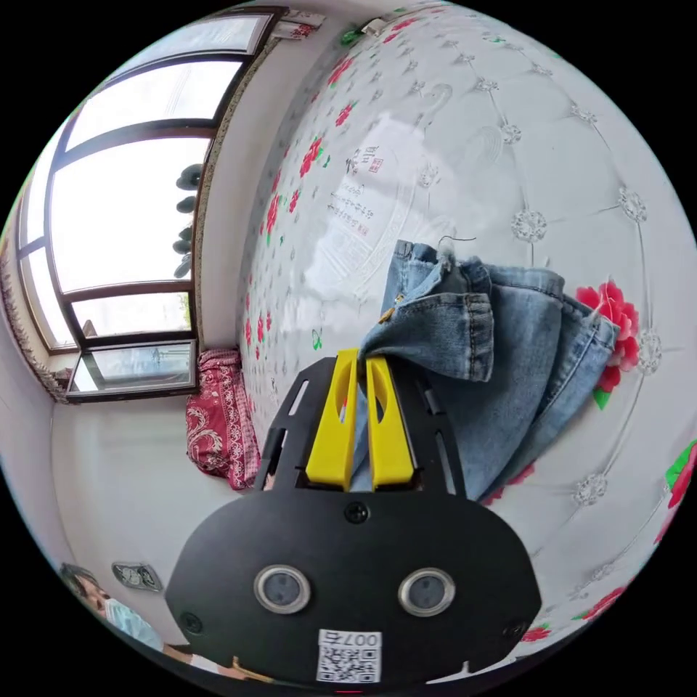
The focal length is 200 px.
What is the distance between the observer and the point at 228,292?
1.270m

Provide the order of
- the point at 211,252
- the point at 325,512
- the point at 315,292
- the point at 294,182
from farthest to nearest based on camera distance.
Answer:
the point at 211,252, the point at 294,182, the point at 315,292, the point at 325,512

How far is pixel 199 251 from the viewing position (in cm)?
93.4

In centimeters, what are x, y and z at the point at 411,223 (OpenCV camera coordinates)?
(7.1, -15.5, 20.4)

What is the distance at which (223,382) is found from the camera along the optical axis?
4.765ft

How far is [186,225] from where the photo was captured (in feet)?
3.061

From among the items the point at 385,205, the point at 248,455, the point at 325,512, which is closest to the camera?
the point at 325,512

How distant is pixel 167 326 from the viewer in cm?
142.8

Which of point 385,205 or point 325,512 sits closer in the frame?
point 325,512

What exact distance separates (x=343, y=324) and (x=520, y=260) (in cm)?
25.7

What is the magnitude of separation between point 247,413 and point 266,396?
72.7 cm

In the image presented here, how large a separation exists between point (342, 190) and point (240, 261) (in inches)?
44.86

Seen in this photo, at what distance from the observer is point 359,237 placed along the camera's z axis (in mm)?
281

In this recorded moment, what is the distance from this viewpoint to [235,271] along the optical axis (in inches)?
46.55

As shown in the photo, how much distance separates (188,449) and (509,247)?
1900mm

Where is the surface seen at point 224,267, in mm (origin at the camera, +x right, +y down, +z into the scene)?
(-828, -585, 1119)

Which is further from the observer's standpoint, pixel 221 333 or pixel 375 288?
pixel 221 333

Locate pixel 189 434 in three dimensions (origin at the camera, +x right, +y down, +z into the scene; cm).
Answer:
(-123.4, 59.3, 121.2)

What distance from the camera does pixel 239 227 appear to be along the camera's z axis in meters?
0.971

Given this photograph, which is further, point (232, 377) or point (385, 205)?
point (232, 377)

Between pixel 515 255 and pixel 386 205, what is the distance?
0.186 metres

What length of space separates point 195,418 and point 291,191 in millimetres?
1621

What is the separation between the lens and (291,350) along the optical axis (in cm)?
54.1
